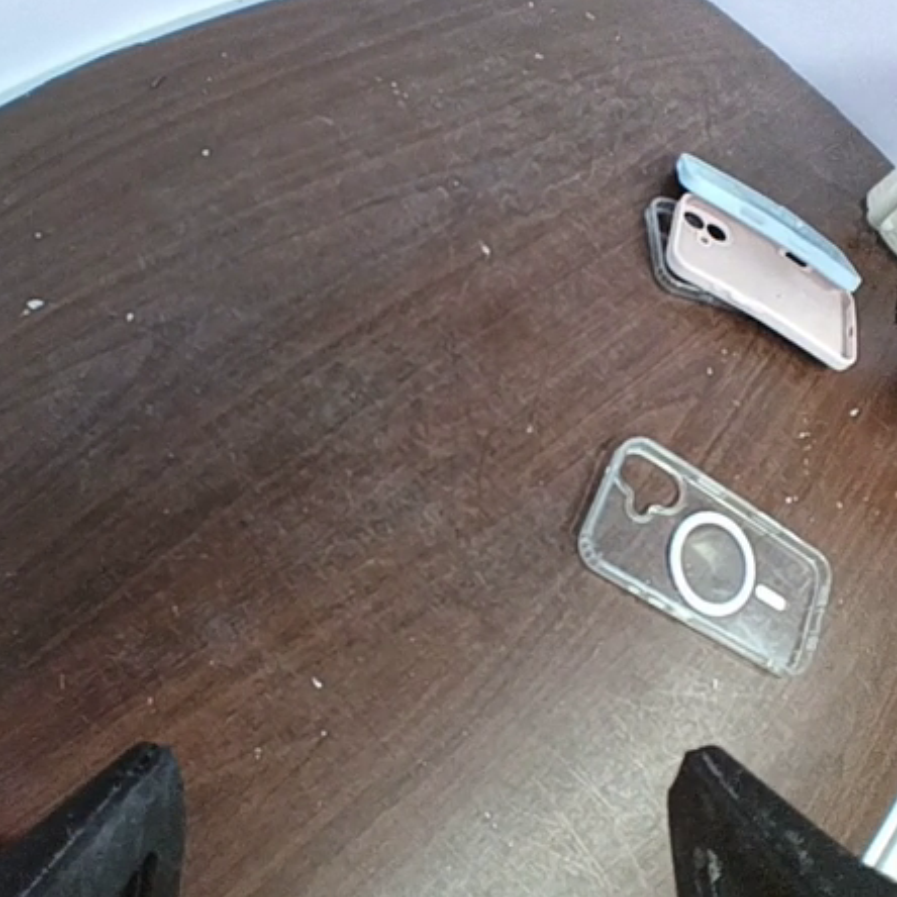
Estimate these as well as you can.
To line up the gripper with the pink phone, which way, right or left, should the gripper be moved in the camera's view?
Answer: right
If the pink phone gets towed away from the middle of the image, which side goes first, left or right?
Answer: right
